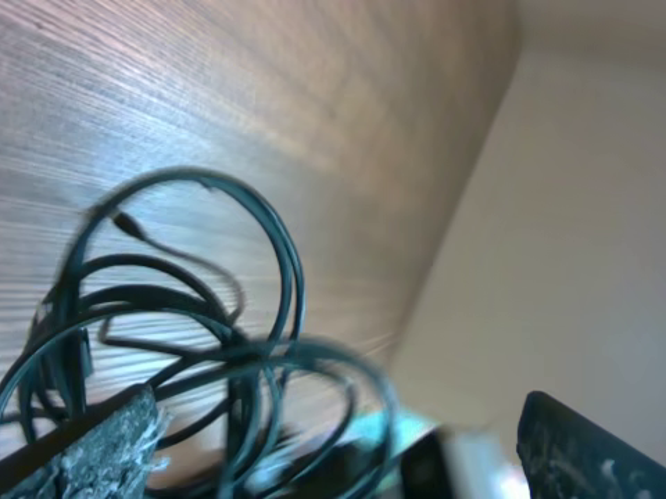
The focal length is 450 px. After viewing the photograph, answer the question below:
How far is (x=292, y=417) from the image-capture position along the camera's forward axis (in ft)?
2.07

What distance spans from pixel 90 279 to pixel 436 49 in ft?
1.57

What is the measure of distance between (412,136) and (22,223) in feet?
1.56

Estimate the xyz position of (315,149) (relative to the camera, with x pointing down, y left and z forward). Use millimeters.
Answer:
(-95, 16, 427)

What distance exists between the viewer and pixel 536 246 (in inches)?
34.12

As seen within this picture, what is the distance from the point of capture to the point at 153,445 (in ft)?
0.31

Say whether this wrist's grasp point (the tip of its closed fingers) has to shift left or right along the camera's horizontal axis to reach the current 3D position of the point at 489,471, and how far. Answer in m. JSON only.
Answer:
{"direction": "right", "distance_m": 0.061}

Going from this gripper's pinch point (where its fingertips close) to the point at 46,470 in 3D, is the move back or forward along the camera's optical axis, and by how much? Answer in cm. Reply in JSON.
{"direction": "back", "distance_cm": 3.4}

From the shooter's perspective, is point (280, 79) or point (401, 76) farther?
point (401, 76)

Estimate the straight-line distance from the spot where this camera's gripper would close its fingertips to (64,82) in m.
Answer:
0.22

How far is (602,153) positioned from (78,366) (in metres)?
0.90

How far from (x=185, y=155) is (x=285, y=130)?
0.10 meters

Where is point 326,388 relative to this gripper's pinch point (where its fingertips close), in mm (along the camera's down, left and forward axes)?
(183, 11, 604)

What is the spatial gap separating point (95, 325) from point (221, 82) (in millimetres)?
182

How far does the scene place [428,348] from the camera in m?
0.94

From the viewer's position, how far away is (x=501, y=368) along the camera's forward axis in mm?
880

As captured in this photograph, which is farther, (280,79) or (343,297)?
(343,297)

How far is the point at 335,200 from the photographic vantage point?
1.625 ft

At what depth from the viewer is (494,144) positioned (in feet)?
3.00

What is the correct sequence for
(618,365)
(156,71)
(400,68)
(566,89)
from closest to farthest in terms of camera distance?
(156,71)
(400,68)
(618,365)
(566,89)

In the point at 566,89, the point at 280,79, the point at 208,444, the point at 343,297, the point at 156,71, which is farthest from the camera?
the point at 566,89

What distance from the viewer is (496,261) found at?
0.90 m

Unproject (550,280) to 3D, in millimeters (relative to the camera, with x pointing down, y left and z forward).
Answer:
(60, -418, 852)

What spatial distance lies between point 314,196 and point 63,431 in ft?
1.30

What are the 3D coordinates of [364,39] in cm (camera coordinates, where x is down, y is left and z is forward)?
(-19.8, -3.0, 42.3)

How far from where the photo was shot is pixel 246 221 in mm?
385

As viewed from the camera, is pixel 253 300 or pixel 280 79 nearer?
pixel 280 79
